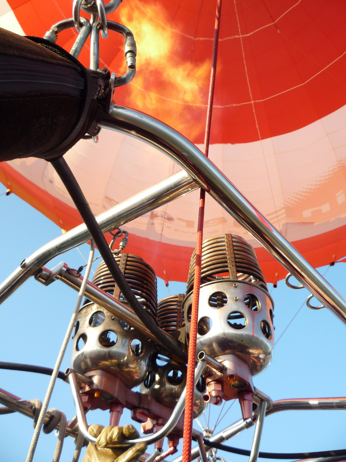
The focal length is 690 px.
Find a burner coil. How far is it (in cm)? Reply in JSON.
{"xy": [227, 262], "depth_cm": 230.7}
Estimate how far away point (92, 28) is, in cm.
165.0
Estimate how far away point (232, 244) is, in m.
2.374
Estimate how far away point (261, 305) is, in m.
2.199
